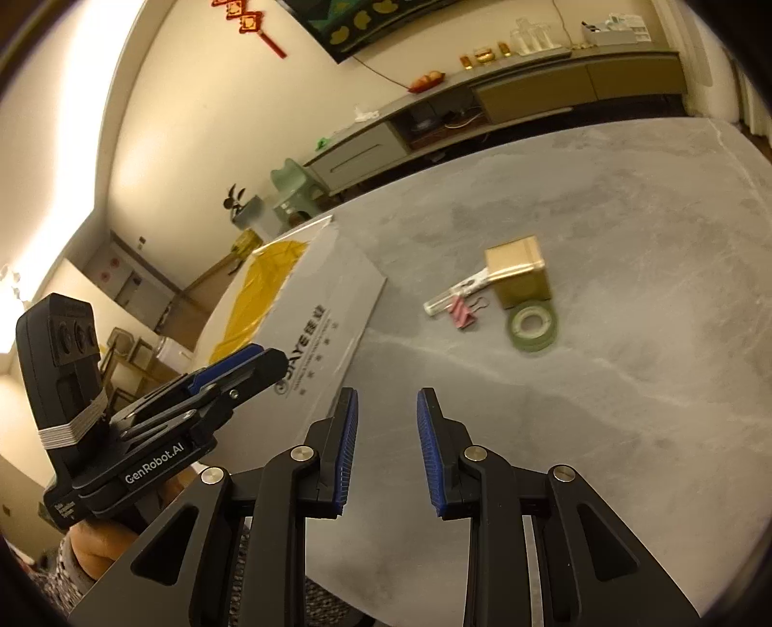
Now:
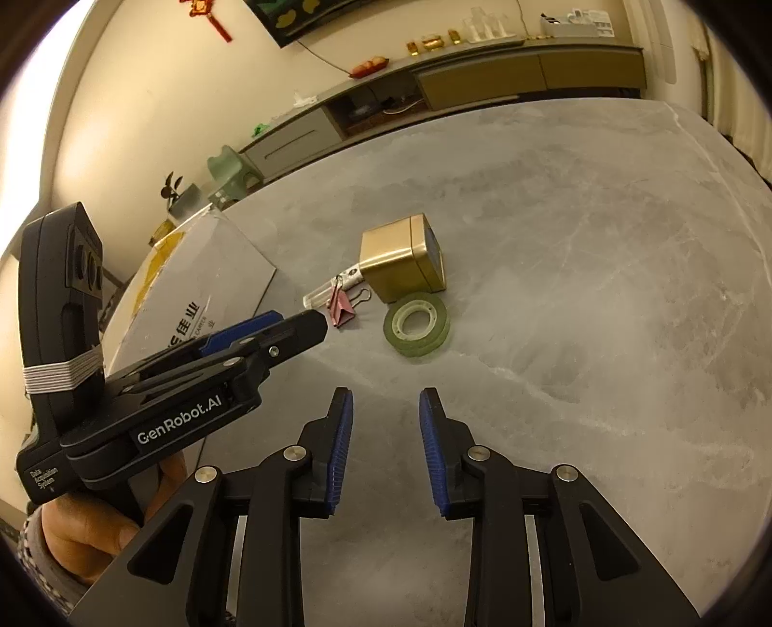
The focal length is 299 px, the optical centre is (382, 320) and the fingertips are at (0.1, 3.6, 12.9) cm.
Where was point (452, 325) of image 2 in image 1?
[560, 326]
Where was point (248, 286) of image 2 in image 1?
[363, 293]
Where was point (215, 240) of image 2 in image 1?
[337, 249]
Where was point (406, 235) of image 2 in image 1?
[524, 253]
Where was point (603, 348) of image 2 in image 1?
[672, 343]
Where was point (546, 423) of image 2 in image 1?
[633, 399]
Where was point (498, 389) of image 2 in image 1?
[597, 375]
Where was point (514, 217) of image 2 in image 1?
[598, 237]
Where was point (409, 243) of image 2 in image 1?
[529, 260]
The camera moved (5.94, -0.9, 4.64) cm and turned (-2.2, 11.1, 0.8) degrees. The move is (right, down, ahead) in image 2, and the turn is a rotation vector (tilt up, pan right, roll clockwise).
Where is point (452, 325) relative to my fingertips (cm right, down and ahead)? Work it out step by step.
Same point in image 1: (560, 326)
Lens distortion: too large to triangulate
Depth ≈ 20.7 cm
Right of the camera = (x - centre x) × depth / focal length = (452 - 382) × 20.7 / 299 = 4.8 cm
Down from the camera = (y - centre y) × depth / focal length = (325 - 320) × 20.7 / 299 = 0.3 cm
From the fingertips = (right, down, depth) - fingertips = (4.8, 0.3, 20.7) - (0.1, 3.6, 12.9) = (4.7, -3.3, 7.8) cm
If I closed now, would that point be between the fingertips? no
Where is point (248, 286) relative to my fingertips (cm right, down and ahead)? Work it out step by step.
Same point in image 1: (363, 293)
Lens distortion: too large to triangulate
Depth ≈ 31.8 cm
Right of the camera ≈ -15.4 cm
Down from the camera ≈ -3.9 cm
From the fingertips = (right, down, depth) - fingertips = (-15.4, -3.9, 31.8) - (0.1, 3.6, 12.9) = (-15.5, -7.5, 18.9) cm
If I closed now, would that point be between the fingertips? no
